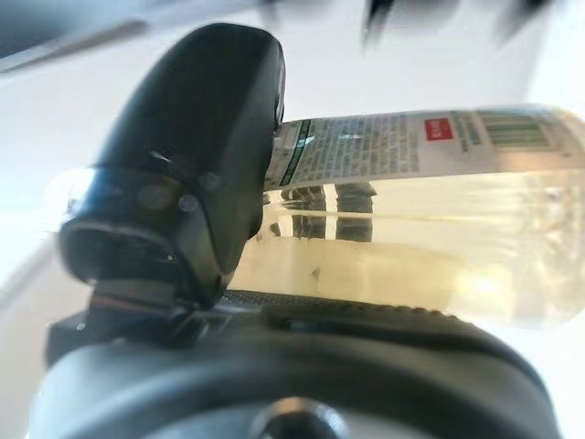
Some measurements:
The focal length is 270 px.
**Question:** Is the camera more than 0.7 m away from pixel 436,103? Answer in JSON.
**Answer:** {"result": false}

